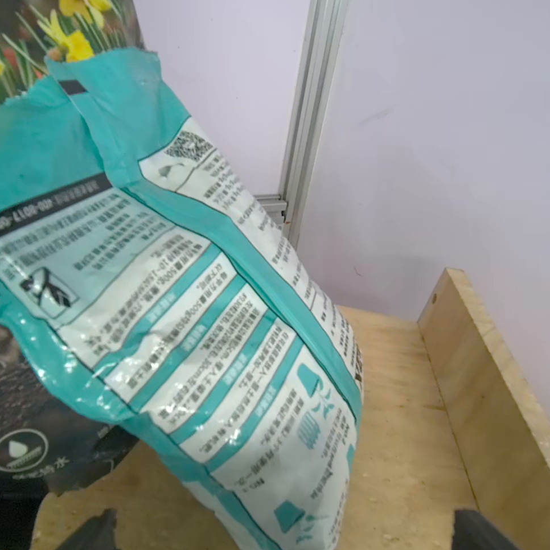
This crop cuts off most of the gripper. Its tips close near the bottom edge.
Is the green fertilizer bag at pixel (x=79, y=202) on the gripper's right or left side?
left

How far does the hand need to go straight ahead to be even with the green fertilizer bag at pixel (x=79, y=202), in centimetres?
5.4

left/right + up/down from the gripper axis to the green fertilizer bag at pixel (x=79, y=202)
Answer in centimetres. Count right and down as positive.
[-6.1, -6.5]

